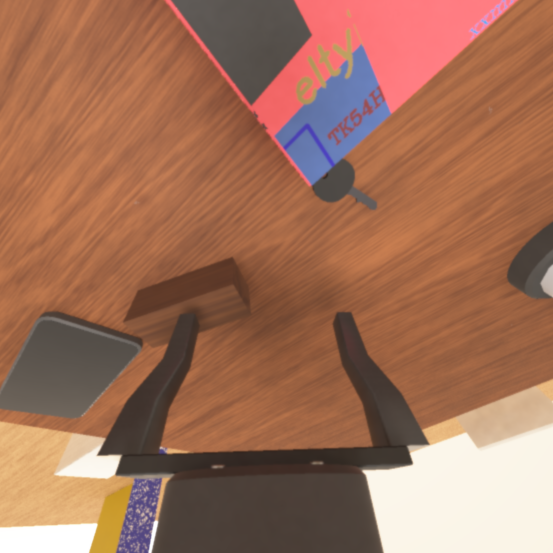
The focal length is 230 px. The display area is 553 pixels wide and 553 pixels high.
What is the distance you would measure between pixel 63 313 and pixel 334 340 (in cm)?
23.1

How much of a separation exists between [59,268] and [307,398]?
0.30m

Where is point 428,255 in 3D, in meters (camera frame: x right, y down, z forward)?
(0.124, -0.017, 0.188)

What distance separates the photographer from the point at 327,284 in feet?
0.62

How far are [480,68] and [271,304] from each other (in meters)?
0.18

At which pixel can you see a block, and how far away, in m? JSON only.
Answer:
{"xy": [190, 295], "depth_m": 0.140}

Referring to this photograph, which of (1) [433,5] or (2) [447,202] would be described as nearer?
(1) [433,5]

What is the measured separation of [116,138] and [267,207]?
81mm

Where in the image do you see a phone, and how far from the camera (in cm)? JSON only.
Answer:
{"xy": [65, 366], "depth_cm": 18.8}

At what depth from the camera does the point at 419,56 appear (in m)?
0.09

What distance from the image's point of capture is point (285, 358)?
0.25m

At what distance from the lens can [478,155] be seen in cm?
14.3

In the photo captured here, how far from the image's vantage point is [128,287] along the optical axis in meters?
0.16

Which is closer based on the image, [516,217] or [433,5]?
[433,5]

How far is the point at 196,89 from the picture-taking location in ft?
0.34

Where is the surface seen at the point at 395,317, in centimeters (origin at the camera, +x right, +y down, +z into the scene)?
(12.1, 4.2, 23.3)

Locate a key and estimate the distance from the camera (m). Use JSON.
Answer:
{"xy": [341, 185], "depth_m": 0.138}

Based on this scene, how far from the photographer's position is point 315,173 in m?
0.12

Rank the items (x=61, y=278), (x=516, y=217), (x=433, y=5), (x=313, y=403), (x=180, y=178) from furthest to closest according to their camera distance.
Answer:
1. (x=313, y=403)
2. (x=516, y=217)
3. (x=61, y=278)
4. (x=180, y=178)
5. (x=433, y=5)

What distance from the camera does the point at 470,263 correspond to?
202 mm
